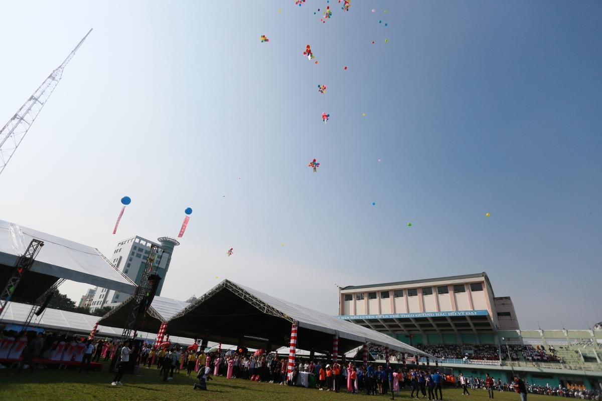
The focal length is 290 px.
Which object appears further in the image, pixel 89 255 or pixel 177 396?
pixel 89 255

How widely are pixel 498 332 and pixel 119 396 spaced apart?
175ft

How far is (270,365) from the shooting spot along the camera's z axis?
19.0 meters

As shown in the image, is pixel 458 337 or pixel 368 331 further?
pixel 458 337

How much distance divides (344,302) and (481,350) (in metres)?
25.2

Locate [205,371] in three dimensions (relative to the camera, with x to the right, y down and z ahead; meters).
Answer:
(-3.88, 7.00, 11.95)

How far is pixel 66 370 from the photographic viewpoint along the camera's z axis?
1355 cm

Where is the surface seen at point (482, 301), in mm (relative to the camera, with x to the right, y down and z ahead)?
(29103, 16177, 46812)

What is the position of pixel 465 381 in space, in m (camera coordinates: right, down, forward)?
(13.34, 14.68, 23.75)

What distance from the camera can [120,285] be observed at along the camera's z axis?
14.7m

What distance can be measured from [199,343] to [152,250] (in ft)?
85.9

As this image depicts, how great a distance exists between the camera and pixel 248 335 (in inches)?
1309

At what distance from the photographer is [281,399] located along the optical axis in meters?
11.2

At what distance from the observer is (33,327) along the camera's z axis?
2236 centimetres

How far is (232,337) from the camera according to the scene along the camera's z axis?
110ft

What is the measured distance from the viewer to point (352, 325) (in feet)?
102

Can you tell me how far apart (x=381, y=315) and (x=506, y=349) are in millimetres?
18569

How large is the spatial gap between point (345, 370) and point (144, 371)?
12.5 m

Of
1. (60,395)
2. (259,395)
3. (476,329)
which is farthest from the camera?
(476,329)

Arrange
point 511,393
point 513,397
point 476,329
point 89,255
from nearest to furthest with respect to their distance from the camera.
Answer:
point 89,255 < point 513,397 < point 511,393 < point 476,329

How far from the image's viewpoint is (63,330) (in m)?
30.9

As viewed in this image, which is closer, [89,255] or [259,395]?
[259,395]

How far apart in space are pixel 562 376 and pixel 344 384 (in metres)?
25.7
